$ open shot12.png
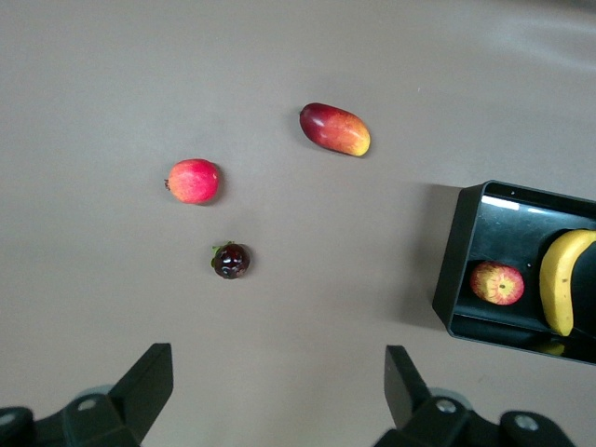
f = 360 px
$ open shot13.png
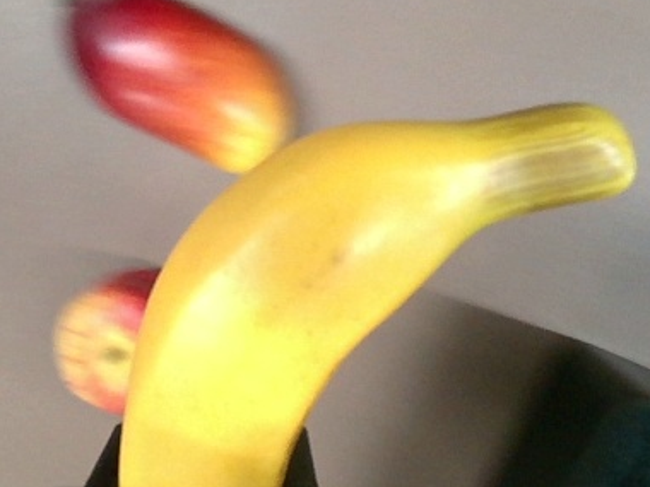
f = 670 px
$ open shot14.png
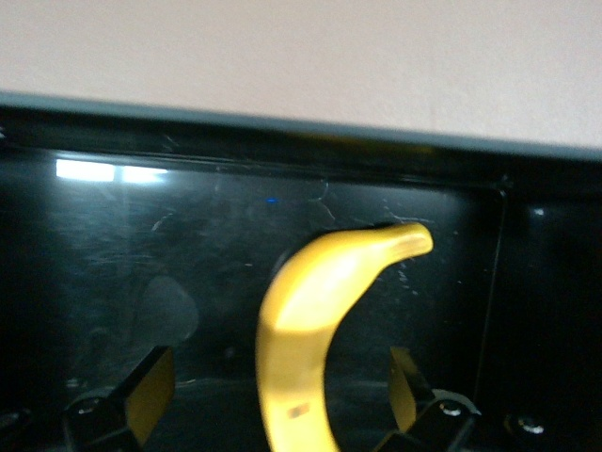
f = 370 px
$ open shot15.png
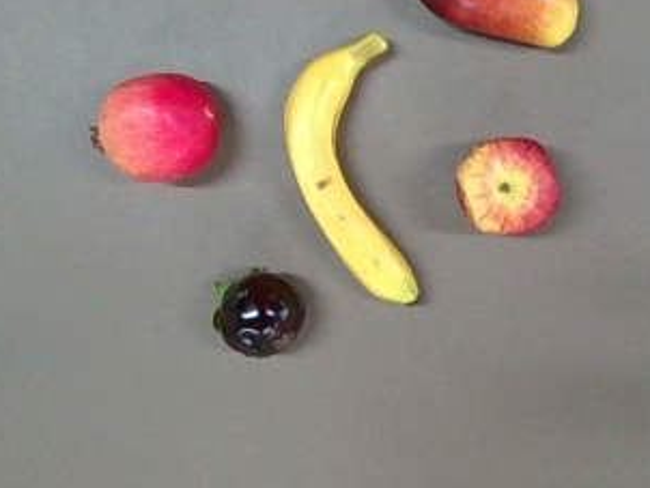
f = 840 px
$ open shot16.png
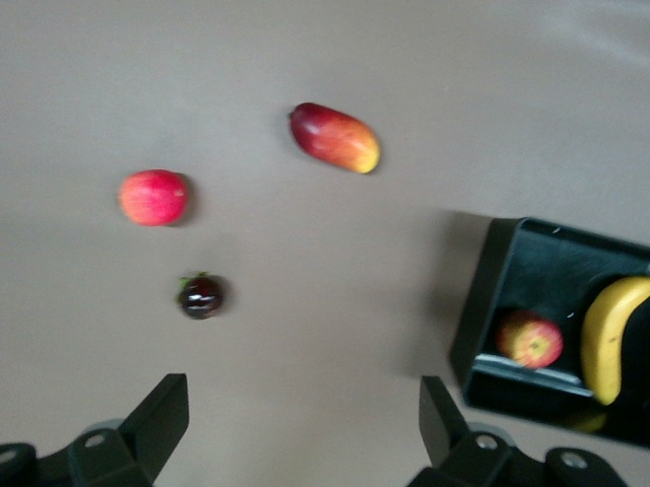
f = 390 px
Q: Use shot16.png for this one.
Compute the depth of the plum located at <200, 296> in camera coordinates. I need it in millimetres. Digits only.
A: 520
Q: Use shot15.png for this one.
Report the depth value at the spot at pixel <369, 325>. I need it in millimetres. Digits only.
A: 625
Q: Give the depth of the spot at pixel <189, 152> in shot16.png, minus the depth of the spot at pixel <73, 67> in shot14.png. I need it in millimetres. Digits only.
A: 345
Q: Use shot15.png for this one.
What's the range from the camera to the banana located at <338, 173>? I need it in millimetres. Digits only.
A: 585
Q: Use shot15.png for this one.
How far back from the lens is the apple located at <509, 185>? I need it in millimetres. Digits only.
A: 534
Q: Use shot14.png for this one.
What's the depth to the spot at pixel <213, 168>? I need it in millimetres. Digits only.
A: 198
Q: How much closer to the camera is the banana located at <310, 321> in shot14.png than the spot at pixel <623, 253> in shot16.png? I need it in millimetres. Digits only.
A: 363
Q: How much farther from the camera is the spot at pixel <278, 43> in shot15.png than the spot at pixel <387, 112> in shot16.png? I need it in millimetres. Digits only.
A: 95
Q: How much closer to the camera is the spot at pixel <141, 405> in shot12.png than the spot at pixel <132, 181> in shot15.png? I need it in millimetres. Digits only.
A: 518
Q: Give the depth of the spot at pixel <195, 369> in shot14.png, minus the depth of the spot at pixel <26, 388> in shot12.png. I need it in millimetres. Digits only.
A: -468
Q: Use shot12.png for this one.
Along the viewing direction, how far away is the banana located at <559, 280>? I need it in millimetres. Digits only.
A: 595
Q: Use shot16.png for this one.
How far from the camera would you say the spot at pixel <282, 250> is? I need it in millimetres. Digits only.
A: 553
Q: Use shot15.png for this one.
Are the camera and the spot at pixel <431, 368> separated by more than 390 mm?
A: yes
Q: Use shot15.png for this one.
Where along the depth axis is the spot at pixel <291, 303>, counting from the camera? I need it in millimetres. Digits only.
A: 595
